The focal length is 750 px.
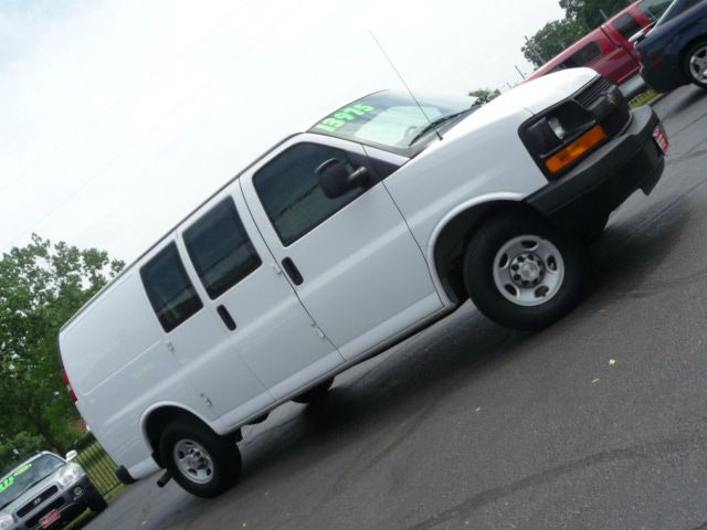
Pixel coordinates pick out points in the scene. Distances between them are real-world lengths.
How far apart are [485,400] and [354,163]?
6.29 ft

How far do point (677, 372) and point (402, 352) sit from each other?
4.79 meters

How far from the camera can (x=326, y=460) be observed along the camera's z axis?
6.04 m

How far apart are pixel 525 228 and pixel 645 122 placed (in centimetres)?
121

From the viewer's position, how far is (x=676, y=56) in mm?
11719

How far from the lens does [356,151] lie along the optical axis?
18.0 ft

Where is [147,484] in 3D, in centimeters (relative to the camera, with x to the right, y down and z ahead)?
(-345, 368, 1262)

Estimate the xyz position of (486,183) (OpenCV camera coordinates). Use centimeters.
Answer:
(90, -55, 508)

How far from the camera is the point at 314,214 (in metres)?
5.69

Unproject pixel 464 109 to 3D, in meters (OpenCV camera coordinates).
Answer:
(0.89, -1.25, 6.04)

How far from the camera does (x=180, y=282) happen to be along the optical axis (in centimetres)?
656

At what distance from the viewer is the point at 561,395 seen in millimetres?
4312

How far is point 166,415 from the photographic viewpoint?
7.09 metres

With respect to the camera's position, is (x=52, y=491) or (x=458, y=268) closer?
(x=458, y=268)

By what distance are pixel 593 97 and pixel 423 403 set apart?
101 inches

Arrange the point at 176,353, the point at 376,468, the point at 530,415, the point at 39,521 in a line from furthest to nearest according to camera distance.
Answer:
the point at 39,521, the point at 176,353, the point at 376,468, the point at 530,415

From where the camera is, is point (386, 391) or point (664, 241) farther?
point (386, 391)

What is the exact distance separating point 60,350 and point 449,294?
4.36 m

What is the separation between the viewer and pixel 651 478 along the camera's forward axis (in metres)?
3.10

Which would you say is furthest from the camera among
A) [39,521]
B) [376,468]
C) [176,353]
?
[39,521]

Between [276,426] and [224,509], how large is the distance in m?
2.64

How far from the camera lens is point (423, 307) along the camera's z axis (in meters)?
5.52

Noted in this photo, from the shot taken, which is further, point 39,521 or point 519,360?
point 39,521
